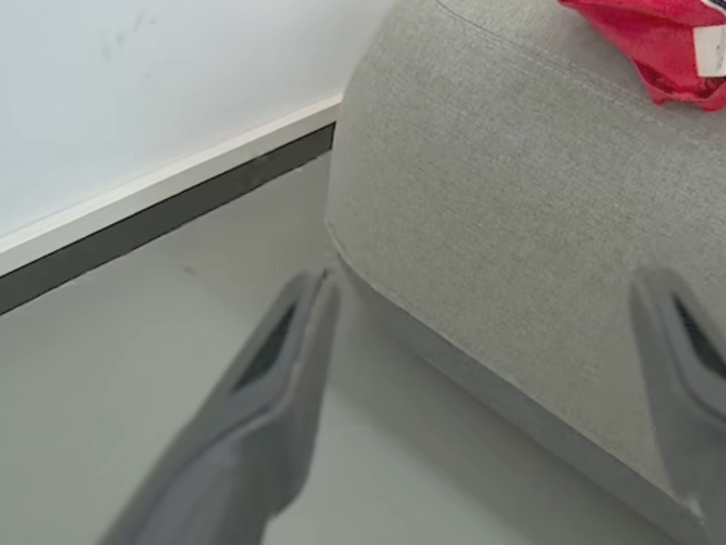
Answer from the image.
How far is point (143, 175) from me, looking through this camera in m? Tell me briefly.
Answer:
About 0.674 m.
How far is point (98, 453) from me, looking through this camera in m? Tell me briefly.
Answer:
About 0.558 m.
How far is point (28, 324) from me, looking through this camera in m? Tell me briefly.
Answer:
About 0.636 m.
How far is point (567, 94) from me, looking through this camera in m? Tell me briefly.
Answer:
About 0.401 m.
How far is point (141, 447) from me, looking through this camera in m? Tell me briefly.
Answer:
About 0.564 m.
